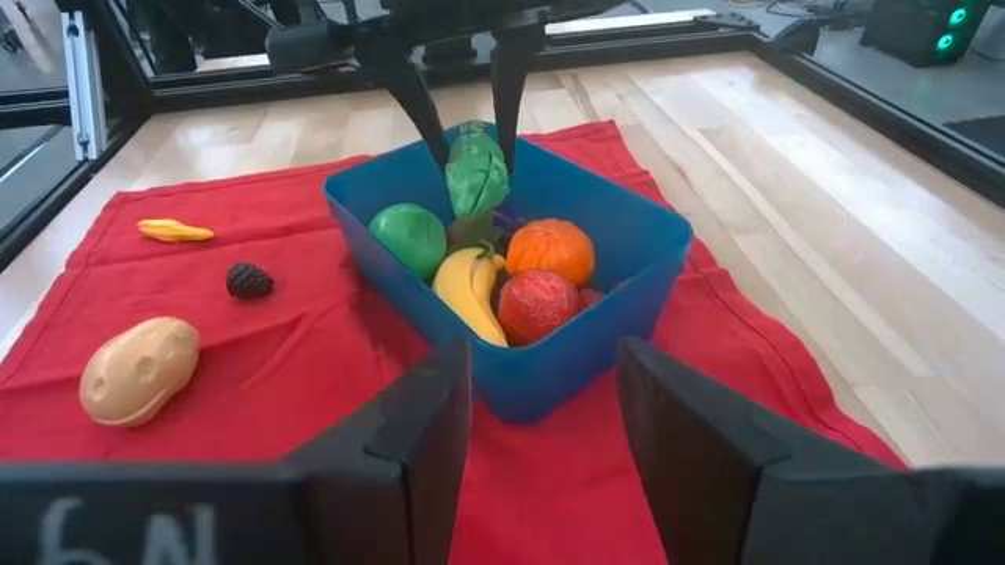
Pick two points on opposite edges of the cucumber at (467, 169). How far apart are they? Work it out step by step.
Real size ≈ 3.4 cm
Edge pixels: (444, 176), (503, 159)
Size in the image = √((503 - 444)² + (176 - 159)²) = 61 px
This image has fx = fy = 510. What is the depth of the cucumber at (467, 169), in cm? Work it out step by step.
Depth = focal length × real size / size in the image = 510 × 3.4 / 61 = 28.4 cm
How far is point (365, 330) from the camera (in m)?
0.300
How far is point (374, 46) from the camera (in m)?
0.259
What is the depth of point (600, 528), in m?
0.207
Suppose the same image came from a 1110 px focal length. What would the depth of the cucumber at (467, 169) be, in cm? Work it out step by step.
Depth = focal length × real size / size in the image = 1110 × 3.4 / 61 = 61.9 cm
